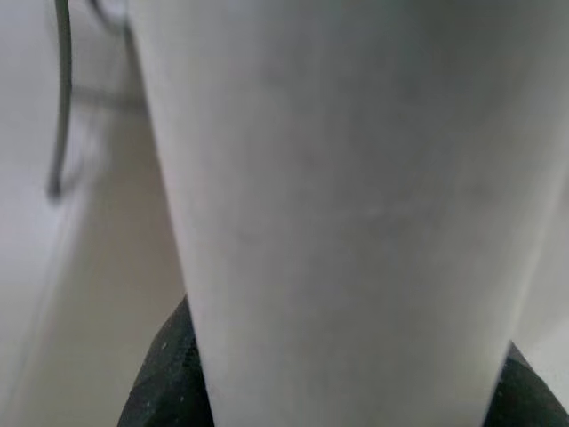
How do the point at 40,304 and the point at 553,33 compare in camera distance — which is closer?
the point at 553,33

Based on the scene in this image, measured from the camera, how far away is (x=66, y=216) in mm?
756

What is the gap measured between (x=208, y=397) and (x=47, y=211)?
2.770 ft

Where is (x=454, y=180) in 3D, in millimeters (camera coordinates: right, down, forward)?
(21, -4, 46)

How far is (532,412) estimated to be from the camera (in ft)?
0.211

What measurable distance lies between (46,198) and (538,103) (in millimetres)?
894

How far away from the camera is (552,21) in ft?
0.158

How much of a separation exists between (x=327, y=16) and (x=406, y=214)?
27 millimetres

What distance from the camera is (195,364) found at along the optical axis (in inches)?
2.44

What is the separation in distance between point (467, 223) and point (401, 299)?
0.55 inches

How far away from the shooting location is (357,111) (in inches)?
1.78

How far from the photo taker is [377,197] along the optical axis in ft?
0.156

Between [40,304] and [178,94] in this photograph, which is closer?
[178,94]

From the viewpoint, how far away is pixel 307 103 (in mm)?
44

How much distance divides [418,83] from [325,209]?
0.76 inches

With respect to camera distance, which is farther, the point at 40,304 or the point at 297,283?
the point at 40,304

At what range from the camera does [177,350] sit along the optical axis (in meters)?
0.065

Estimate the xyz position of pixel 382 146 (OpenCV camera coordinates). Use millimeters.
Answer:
(12, -8, 46)

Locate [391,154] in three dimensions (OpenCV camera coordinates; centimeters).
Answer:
(1.3, -0.7, 4.6)

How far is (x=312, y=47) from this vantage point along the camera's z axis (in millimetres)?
44
